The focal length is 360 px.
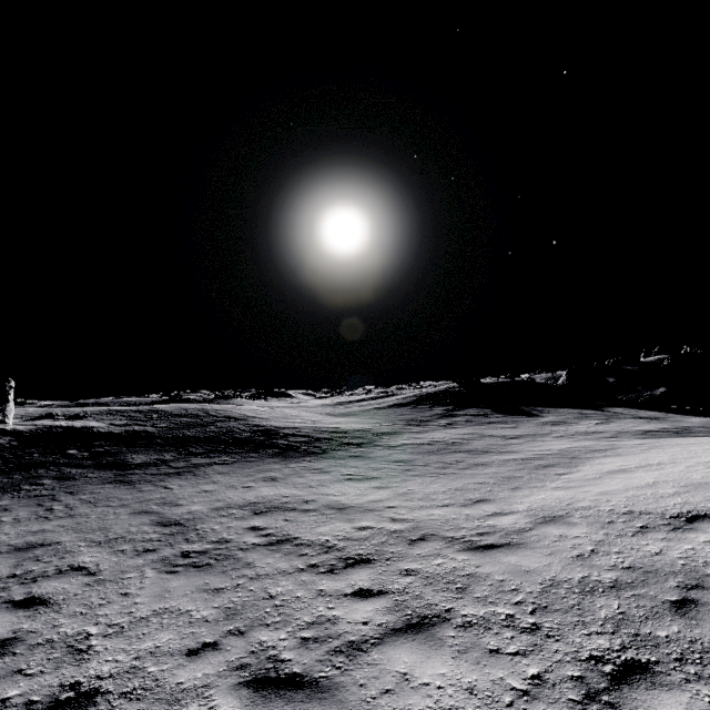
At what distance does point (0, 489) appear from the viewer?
13.1 metres

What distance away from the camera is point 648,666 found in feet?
11.3

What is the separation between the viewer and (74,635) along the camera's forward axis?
201 inches

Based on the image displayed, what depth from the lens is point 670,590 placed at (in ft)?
14.3

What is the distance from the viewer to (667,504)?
6859 mm

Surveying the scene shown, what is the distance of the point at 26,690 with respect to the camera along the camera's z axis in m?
4.14

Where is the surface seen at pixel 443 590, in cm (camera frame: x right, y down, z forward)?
(132, 354, 532)

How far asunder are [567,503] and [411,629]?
5.38 m

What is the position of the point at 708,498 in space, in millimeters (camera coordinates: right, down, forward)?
(6691, 2721, 6723)

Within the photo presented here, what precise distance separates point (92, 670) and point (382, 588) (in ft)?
12.7

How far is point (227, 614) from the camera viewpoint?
531cm

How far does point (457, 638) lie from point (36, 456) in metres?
20.5

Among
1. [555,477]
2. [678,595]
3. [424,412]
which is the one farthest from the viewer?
[424,412]

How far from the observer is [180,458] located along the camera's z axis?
16594mm

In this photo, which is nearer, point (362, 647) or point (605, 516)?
point (362, 647)

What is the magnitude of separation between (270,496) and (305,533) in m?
3.23

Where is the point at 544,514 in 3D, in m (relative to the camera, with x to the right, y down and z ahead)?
(4.06, 3.42, 7.62)

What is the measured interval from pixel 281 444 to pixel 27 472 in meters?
10.5

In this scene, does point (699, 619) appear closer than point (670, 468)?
Yes

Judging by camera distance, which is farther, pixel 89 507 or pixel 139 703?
pixel 89 507

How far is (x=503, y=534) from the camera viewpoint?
6.94m

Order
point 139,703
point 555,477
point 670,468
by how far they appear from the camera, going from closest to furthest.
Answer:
point 139,703
point 670,468
point 555,477

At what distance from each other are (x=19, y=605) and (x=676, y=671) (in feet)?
30.2
